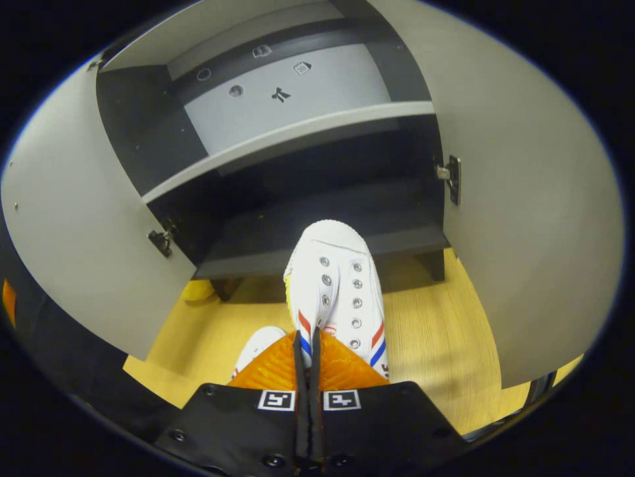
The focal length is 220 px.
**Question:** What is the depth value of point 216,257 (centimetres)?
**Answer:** About 38.1 cm.

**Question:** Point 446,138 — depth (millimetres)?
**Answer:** Depth: 169 mm.

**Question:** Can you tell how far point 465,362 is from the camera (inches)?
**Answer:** 7.5 in.

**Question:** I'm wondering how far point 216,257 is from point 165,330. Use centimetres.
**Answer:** ~30.2 cm

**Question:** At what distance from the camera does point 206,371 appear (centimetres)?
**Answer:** Roughly 28.1 cm.

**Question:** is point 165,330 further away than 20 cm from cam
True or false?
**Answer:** true

